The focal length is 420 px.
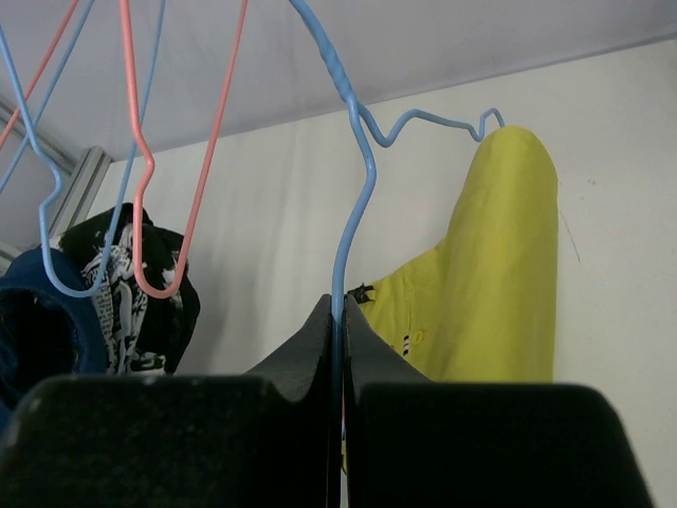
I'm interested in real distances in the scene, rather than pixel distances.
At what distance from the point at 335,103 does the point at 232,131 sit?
208mm

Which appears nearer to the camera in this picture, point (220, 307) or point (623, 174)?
point (623, 174)

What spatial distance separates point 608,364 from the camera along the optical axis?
1.273 ft

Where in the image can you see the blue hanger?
(361, 205)

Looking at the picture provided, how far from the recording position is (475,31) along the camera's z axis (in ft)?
1.947

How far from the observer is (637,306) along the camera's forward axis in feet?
1.330

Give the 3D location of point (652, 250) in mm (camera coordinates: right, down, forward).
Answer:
(324, -7, 429)

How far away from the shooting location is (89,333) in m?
0.284

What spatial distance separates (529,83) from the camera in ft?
1.986

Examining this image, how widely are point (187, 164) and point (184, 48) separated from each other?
0.203 meters

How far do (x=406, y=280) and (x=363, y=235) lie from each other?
128mm

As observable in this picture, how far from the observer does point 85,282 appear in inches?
15.77

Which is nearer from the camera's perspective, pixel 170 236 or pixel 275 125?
pixel 170 236

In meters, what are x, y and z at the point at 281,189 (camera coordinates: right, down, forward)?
(-0.096, -0.105, 0.648)

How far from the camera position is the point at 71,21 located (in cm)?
61.2

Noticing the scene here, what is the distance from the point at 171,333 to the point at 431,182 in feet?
1.229

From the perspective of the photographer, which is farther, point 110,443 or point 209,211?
point 209,211

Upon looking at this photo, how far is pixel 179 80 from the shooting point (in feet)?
2.249
